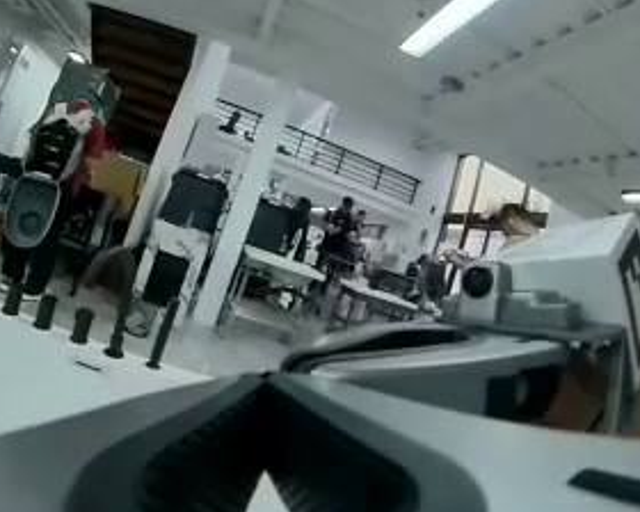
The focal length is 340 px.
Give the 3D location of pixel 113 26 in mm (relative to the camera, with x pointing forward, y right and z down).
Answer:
(2905, -2268, -2575)

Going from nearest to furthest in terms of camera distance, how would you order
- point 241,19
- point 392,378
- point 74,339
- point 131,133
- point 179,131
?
point 392,378, point 74,339, point 241,19, point 179,131, point 131,133

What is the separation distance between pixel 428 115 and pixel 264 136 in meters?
1.83

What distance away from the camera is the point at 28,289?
180.9 centimetres

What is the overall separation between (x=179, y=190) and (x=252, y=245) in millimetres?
930

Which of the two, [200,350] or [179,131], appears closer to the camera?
[200,350]

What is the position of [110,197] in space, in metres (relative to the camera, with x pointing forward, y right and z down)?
(2.577, -1.780, -0.472)

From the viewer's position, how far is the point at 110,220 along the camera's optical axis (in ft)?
9.17

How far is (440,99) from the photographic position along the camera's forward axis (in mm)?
3405

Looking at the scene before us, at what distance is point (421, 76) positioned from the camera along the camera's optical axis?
10.246 feet

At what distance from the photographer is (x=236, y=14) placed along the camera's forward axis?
2.77m

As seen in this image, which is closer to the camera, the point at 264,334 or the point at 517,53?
the point at 517,53

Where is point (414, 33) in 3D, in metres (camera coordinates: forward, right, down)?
(2.051, 0.692, -1.475)

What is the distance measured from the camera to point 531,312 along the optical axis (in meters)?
0.15

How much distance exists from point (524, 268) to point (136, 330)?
8.320 feet

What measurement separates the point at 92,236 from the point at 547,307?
3.11 meters

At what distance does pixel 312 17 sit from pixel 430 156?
3.67m

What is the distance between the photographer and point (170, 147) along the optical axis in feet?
10.59

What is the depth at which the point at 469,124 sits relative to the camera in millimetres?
3803

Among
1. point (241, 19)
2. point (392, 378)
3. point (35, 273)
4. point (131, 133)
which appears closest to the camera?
point (392, 378)

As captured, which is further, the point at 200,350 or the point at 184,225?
the point at 184,225

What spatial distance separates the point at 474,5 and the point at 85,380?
96.30 inches

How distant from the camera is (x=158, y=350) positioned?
2.740 ft
